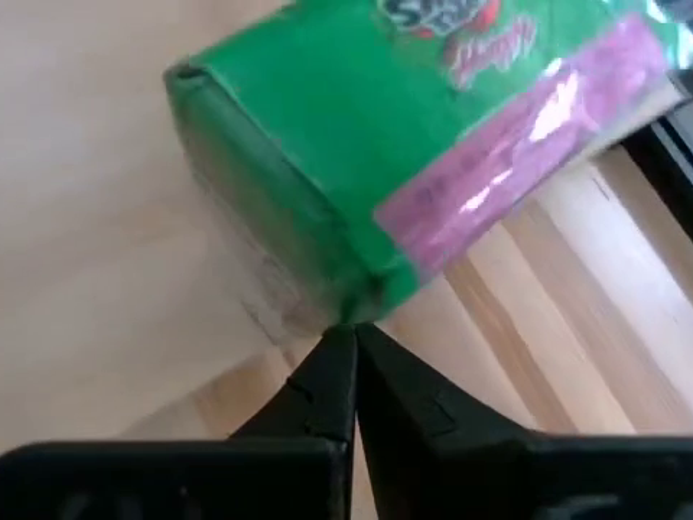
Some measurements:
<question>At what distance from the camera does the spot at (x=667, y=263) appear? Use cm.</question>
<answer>27.1 centimetres</answer>
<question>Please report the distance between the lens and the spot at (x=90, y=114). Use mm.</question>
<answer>180 millimetres</answer>
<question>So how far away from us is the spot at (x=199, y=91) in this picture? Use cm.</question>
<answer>9.6 centimetres</answer>
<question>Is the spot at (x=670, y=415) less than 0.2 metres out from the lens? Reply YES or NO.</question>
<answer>NO</answer>
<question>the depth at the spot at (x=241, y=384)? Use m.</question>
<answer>0.206 metres</answer>
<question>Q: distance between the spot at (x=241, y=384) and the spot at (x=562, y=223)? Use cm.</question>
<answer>18.8 centimetres</answer>
